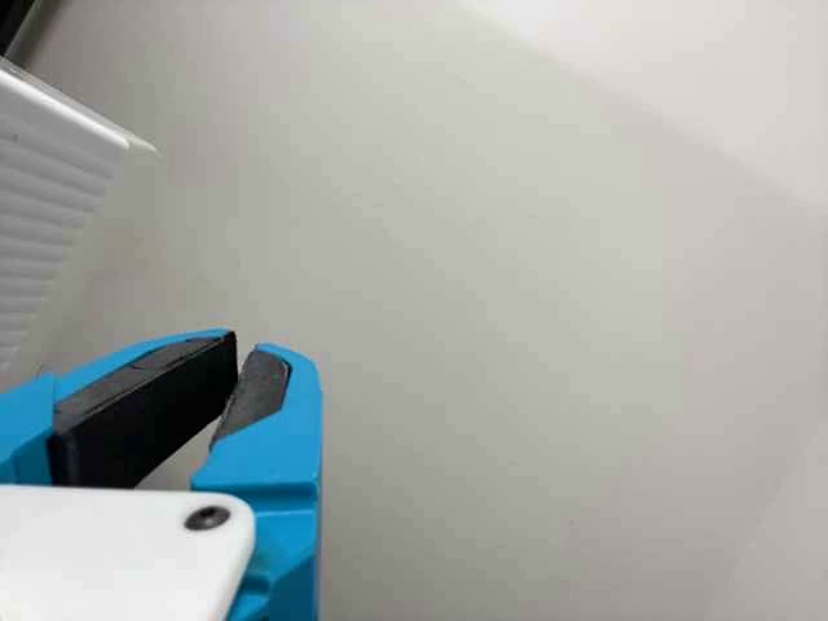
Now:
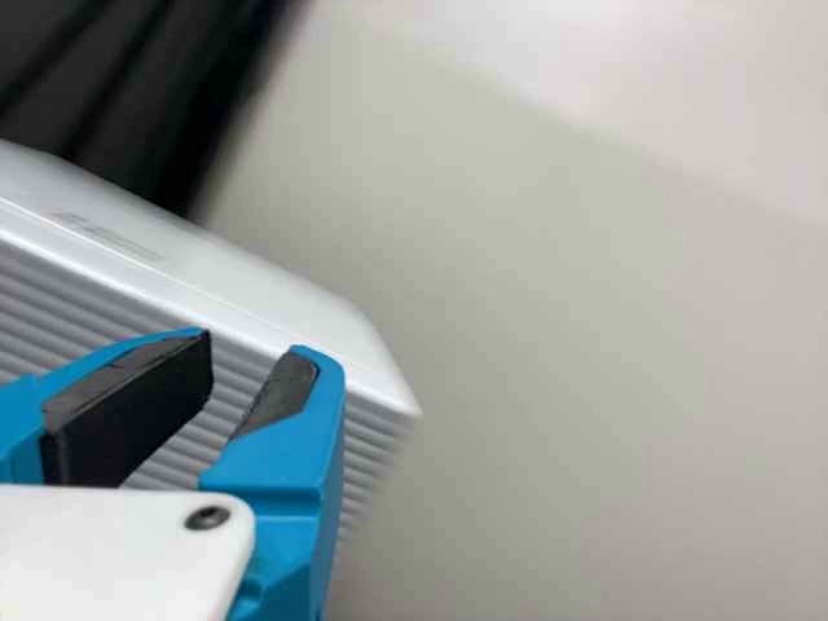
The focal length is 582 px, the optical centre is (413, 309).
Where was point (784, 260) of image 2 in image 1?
[644, 157]
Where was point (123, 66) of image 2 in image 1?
out of view
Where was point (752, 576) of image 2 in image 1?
[589, 471]
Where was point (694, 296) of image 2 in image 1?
[554, 189]
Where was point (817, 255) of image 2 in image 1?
[675, 153]
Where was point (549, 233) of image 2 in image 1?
[412, 112]
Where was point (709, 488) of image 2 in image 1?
[554, 384]
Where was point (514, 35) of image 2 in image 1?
out of view
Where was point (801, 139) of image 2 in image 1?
[671, 31]
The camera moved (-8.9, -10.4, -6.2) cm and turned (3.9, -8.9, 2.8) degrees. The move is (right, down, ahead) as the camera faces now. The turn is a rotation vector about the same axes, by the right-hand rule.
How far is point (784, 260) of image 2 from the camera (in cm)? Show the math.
Match in image 1: (644, 157)
Lens distortion: small
Corrected for the turn = (644, 157) rotated by (-3.9, 8.9, -2.8) degrees = (744, 175)
Parallax in y = 175 - 260 = -85 px
Pixels from centre = 175 - 309 = -134 px
Depth = (focal length * move down - pixels from centre * move ahead) / parallax = (582 * (-10.4) - (-134) * (-6.2)) / (-85) = (-6052.8 - 830.8) / (-85) = -6883.6 / (-85) = 81.0 cm
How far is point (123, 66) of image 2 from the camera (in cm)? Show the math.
Match in image 1: out of view, so can't triangulate
Estimated depth ~ 78.6 cm
